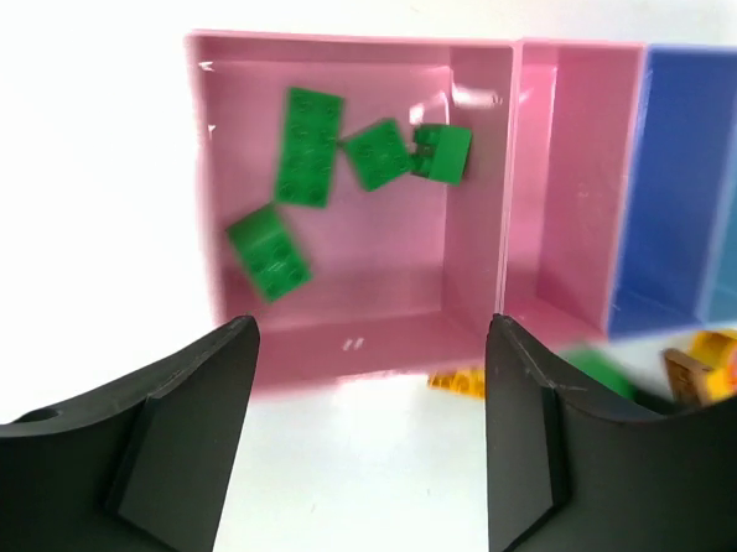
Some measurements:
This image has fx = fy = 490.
distance the violet-blue bin at (680, 185) and the spot at pixel (336, 264)
Reply in plain English. Answer: Measured point to point, the violet-blue bin at (680, 185) and the spot at pixel (336, 264) are 23.1cm apart.
How far from the camera would you say the wide pink bin at (346, 328) is? Reply in plain English. Answer: Seen from the camera, the wide pink bin at (346, 328) lies at a depth of 30.8cm.
What is the depth separation between the spot at pixel (336, 264) and the spot at pixel (373, 490), the farther of the two? Reply in plain English. Answer: The depth of the spot at pixel (373, 490) exceeds that of the spot at pixel (336, 264) by 6.1cm.
How far is the spot at pixel (473, 156) from me, looking through this camera? Reply in plain English. Answer: Measured from the camera, the spot at pixel (473, 156) is 27.4cm away.
Is it the violet-blue bin at (680, 185) or the spot at pixel (126, 170) that's closer to the camera? Reply in plain English. Answer: Between the violet-blue bin at (680, 185) and the spot at pixel (126, 170), the one that comes first in depth is the spot at pixel (126, 170).
How far does the spot at pixel (167, 189) lie from the point of view of this shot? Reply in plain English. Answer: The camera's distance to the spot at pixel (167, 189) comes out to 27.2cm.
So how far away from us is the spot at pixel (418, 73) in this picture? Reply in plain English. Answer: Seen from the camera, the spot at pixel (418, 73) lies at a depth of 28.8cm.
